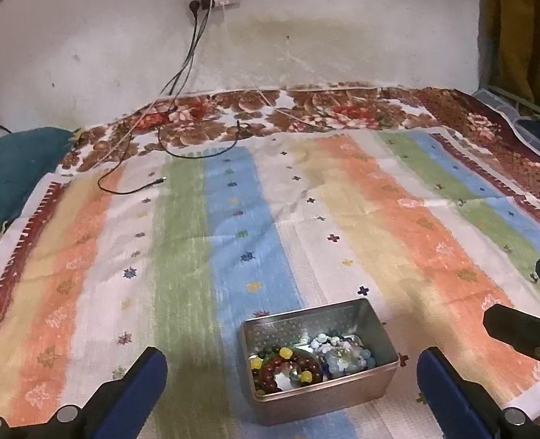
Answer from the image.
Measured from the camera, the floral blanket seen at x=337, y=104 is 992 mm away.
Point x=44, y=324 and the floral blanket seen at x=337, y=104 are 1006 mm apart.
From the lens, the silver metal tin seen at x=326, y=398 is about 245 mm away.
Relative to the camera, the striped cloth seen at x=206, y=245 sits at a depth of 493 mm.
